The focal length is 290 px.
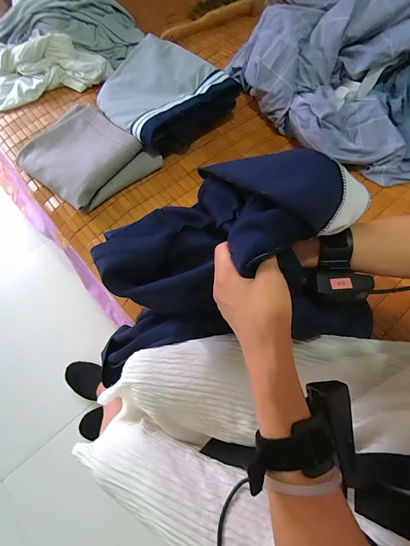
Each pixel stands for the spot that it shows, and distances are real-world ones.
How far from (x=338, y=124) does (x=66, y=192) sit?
57.2cm

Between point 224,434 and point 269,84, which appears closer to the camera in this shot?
point 224,434

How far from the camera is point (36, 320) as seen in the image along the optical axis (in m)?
1.140

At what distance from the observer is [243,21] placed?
34.66 inches

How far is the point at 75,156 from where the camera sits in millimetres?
585

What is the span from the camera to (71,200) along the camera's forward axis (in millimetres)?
569

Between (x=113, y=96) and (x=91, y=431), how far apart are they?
2.742ft

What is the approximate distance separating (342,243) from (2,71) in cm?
89.1

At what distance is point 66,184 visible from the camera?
1.858ft

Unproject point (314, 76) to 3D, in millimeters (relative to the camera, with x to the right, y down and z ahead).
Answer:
(242, -434, 642)

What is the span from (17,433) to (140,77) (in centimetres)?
110.1

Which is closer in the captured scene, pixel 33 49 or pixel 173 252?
pixel 173 252

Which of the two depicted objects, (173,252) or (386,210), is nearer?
(173,252)

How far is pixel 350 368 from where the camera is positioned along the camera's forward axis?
1.182 feet

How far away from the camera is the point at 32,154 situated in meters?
0.596

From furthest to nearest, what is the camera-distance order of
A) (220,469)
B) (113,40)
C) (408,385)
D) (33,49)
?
1. (113,40)
2. (33,49)
3. (220,469)
4. (408,385)

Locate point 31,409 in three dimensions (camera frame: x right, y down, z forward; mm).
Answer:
(-600, 472, 1005)

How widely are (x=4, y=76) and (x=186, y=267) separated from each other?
76.8 centimetres

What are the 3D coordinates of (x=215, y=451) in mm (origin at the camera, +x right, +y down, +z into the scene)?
(15, 251, 408)

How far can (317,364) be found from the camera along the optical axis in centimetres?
36.5

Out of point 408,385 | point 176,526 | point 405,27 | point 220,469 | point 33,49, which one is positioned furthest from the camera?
point 33,49

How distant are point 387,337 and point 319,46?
608 millimetres

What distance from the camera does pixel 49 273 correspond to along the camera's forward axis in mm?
1164
